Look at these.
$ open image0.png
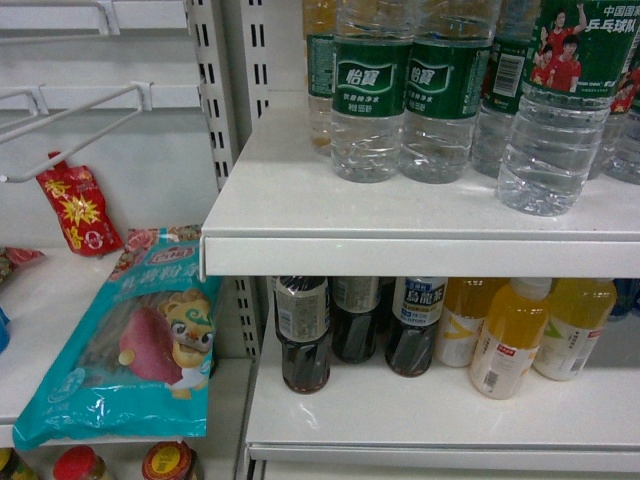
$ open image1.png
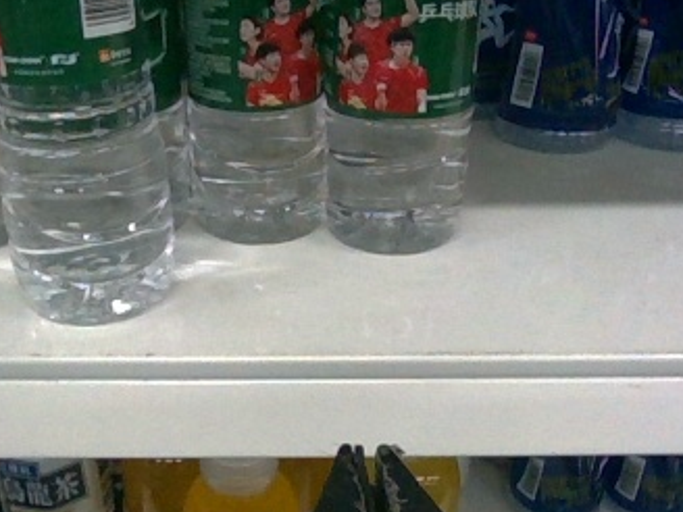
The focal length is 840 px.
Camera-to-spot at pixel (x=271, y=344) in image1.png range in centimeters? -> 30.3 centimetres
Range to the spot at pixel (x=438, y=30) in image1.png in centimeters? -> 32.1 centimetres
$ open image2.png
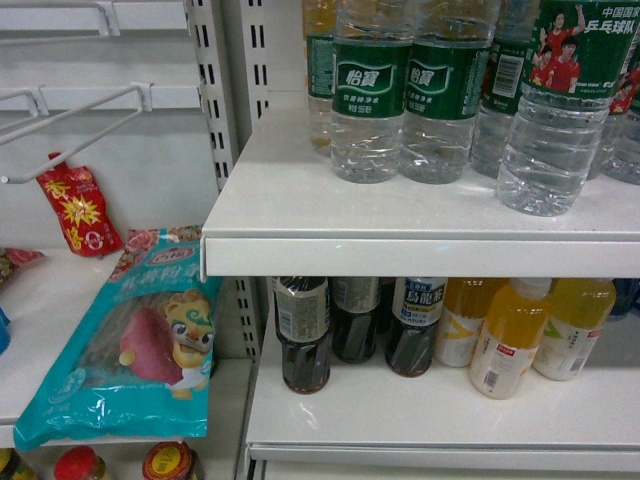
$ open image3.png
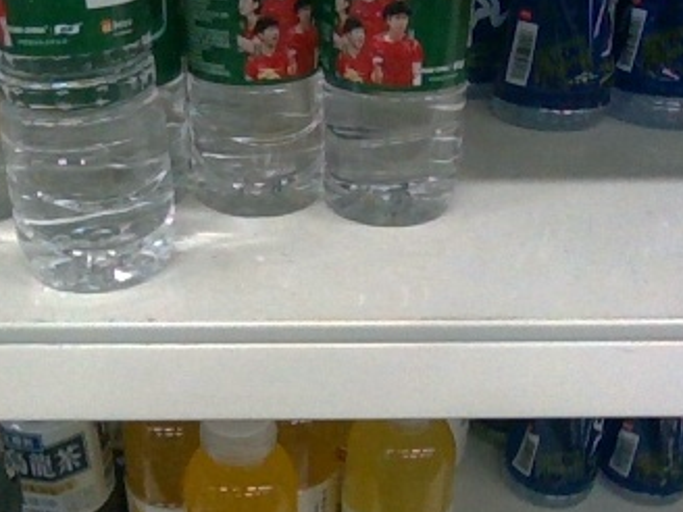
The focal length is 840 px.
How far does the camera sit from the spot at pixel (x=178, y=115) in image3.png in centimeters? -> 37.0 centimetres
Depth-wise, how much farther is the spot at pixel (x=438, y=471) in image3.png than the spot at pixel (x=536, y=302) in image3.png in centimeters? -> 14.9 centimetres
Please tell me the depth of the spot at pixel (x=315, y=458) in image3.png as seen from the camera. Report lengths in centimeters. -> 49.1 centimetres
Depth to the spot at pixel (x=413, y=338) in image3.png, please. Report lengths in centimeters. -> 30.8 centimetres
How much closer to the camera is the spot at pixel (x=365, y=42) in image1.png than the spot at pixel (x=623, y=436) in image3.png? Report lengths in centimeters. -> 30.9 centimetres
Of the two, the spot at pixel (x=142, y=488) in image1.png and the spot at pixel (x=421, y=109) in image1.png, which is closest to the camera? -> The spot at pixel (x=421, y=109) in image1.png
